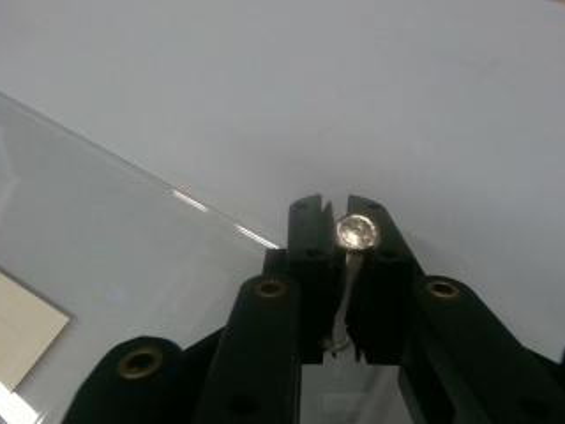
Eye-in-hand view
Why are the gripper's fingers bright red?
The gripper's fingers are not red; they are black.

camera to the round-headed metal pin @ x=355, y=234 distance pls
Give it in centimeters. Number only.
8.3

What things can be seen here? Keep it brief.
Black gripper, shiny round-headed metal item, clear panel, beige flat piece, pale surface

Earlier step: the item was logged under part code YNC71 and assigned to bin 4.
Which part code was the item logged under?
The item was logged under part code YNC71.

Let me check the distance from the round-headed metal pin @ x=355, y=234 to the point @ x=55, y=204. Give it in centimeters. Number only.
12.3

Is the spot at x=440, y=311 set back farther from the camera than the spot at x=339, y=163? Yes or no?
no

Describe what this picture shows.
A black gripper holds a small metal item with a shiny round top above a pale surface, with a clear panel and a beige flat piece to the left.

